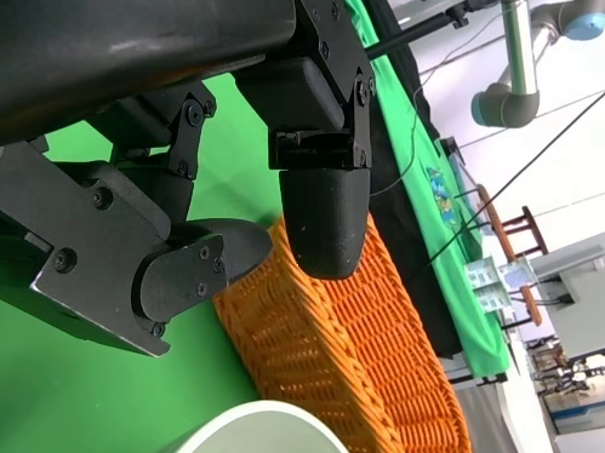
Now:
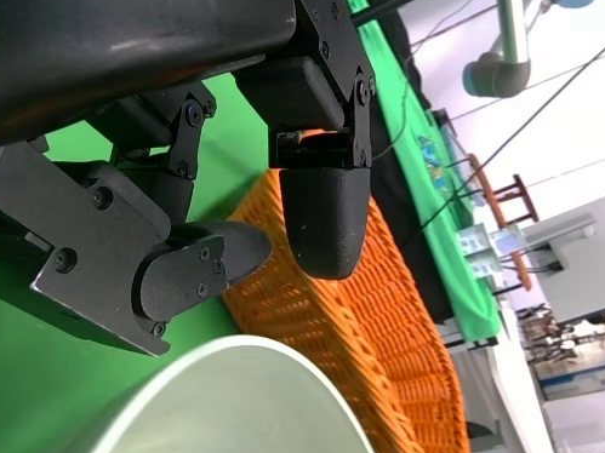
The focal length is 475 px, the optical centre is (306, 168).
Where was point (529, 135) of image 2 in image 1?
[538, 164]
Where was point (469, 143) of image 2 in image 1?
[478, 173]
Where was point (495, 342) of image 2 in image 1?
[504, 378]
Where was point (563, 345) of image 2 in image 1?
[574, 377]
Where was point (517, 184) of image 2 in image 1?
[525, 216]
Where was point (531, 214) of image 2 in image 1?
[540, 247]
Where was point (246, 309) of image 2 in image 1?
[256, 354]
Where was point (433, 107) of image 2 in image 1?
[441, 136]
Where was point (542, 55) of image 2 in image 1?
[551, 86]
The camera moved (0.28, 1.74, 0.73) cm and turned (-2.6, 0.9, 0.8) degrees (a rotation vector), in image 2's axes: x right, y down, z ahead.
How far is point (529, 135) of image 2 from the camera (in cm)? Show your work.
In image 1: (538, 164)
Lens distortion: small
Without the rotation = (538, 164) rotated by (2.6, -0.9, -0.8) degrees = (529, 139)
Disparity in y = 139 - 135 = 4 px, too small to triangulate
Estimated depth ~ 177.8 cm
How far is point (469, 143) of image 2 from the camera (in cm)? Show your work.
In image 1: (478, 173)
Lens distortion: small
Without the rotation = (478, 173) rotated by (2.6, -0.9, -0.8) degrees = (470, 149)
Disparity in y = 149 - 143 = 6 px, too small to triangulate
Estimated depth ~ 189.4 cm
